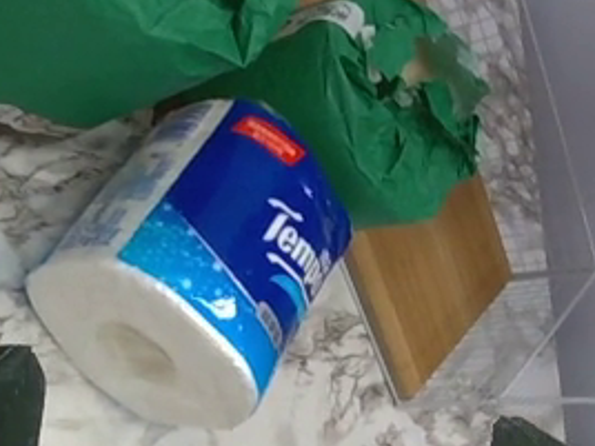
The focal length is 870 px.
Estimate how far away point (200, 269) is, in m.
0.341
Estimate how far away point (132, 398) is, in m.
0.407
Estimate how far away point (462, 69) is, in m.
0.428
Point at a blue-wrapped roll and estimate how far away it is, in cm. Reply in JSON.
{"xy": [198, 262], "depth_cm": 34.1}
